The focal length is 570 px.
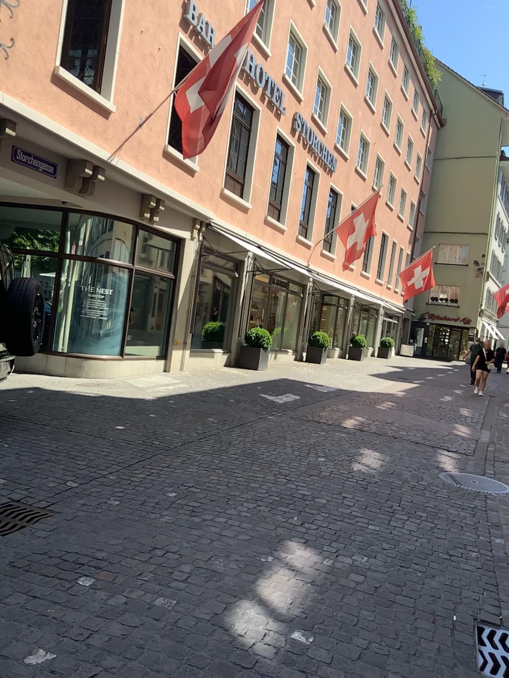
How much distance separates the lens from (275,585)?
2.96m

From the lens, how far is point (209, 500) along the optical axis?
4168 millimetres

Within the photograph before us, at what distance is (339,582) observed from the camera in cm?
312

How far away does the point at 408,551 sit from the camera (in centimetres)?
373

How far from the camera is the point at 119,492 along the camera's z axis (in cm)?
416

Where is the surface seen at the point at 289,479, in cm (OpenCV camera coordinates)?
(29, 124, 495)

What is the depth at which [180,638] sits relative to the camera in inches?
93.0

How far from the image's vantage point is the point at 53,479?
4.31 meters

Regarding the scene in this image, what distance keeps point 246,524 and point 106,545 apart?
97 cm

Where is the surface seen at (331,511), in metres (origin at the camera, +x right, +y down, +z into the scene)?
(0.57, 1.31, 4.27)

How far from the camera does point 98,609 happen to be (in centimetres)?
250

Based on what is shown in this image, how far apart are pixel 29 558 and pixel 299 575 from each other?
1439 millimetres

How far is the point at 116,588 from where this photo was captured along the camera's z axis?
2.71 m

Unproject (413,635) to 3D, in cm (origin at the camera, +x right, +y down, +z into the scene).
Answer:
(75, 142, 270)
